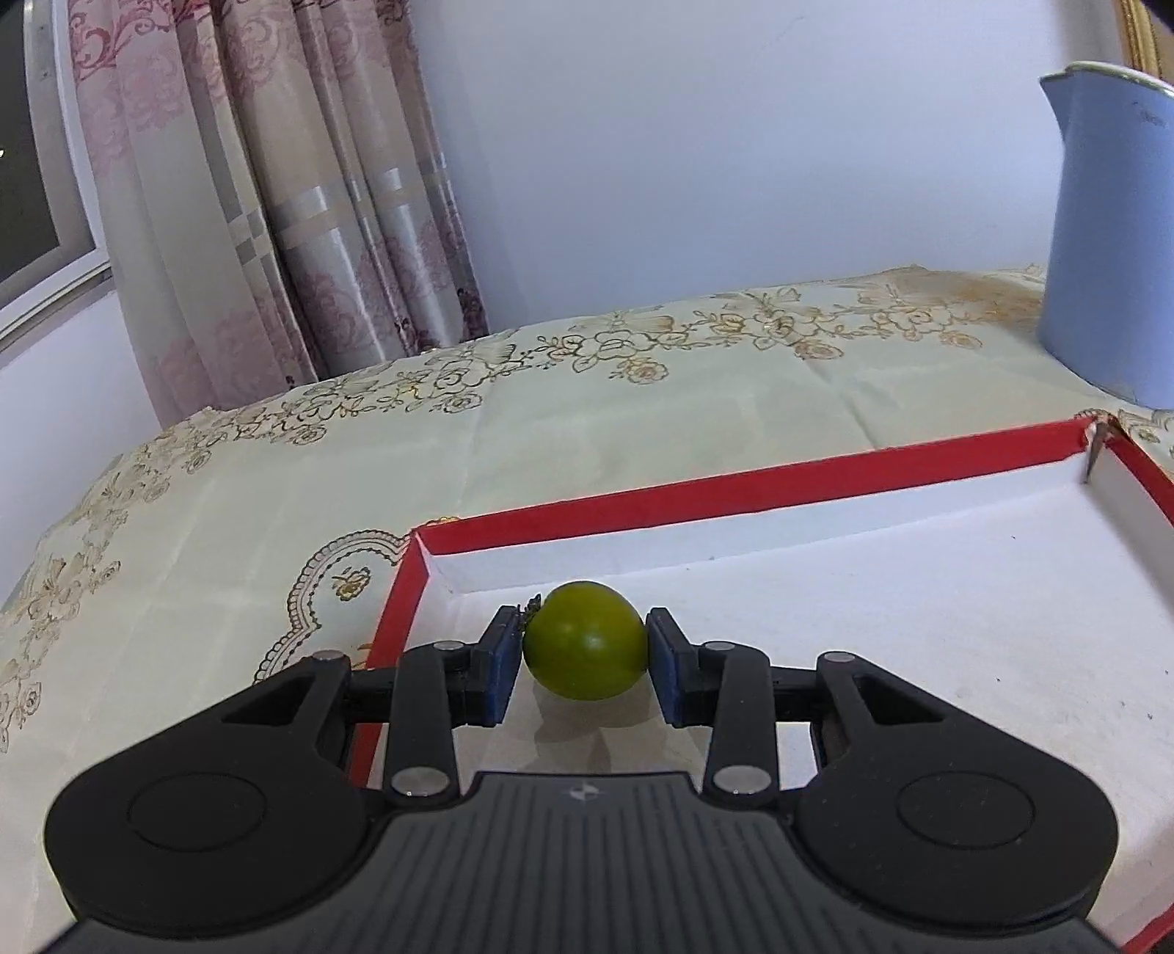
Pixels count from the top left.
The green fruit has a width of 3 cm.
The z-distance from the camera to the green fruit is 13 cm.
